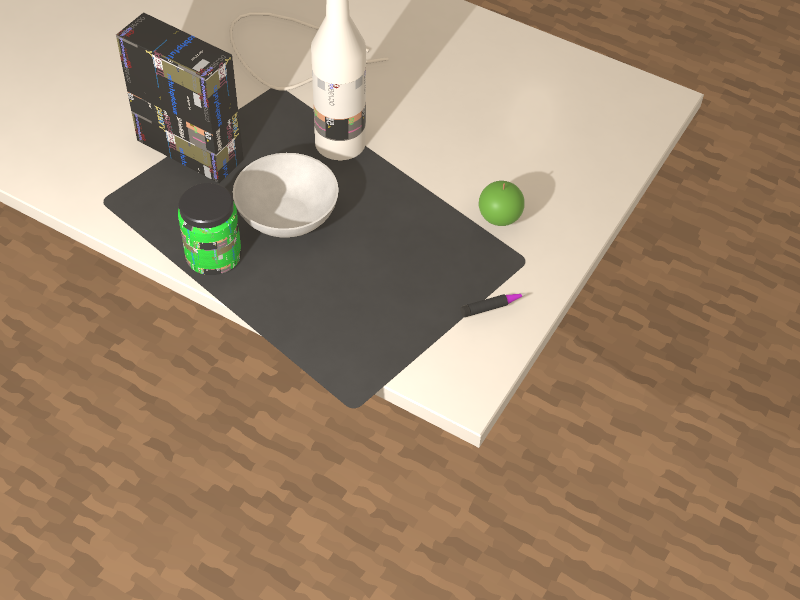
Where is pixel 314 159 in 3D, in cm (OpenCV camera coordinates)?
(-12.2, -20.1, 175.1)

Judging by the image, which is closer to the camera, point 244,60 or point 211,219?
point 211,219

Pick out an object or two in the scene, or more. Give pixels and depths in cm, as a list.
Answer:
- bowl [285, 194]: 177.0 cm
- box [181, 96]: 168.7 cm

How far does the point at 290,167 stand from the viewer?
5.801ft

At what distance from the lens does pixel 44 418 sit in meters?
2.611

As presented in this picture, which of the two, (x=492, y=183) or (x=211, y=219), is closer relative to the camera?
(x=211, y=219)

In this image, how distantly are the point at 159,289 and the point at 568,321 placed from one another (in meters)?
0.944

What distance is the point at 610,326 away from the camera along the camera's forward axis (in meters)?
2.797

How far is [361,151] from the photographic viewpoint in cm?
183.2

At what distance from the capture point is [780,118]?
10.607ft

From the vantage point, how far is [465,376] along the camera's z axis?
1.588 m

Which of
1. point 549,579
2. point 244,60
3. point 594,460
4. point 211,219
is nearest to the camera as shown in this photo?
point 211,219

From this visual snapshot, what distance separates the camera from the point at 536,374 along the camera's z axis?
8.894 ft

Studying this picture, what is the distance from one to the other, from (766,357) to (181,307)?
1.328 metres

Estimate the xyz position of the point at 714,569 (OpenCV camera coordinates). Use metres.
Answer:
(0.624, 0.535, 2.432)

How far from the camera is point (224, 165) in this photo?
5.824 ft

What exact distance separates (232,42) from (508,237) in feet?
1.910

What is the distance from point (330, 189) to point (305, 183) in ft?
0.159
